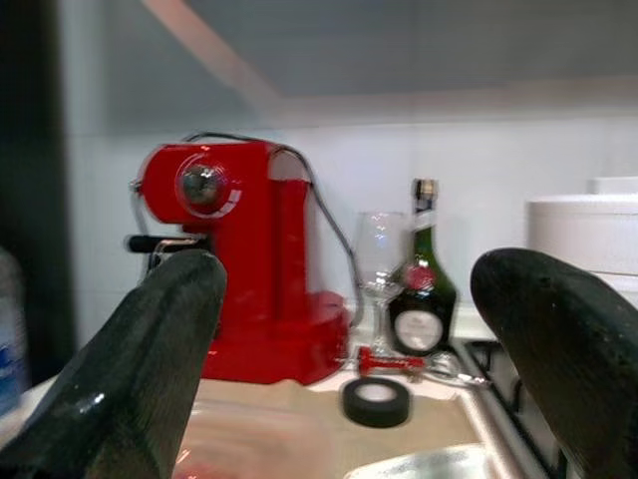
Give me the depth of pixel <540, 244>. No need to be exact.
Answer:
It's roughly 448 millimeters from the lens.
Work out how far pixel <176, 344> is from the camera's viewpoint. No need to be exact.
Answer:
Its depth is about 69 millimeters.
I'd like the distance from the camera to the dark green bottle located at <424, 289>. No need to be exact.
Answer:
Close to 523 millimeters.
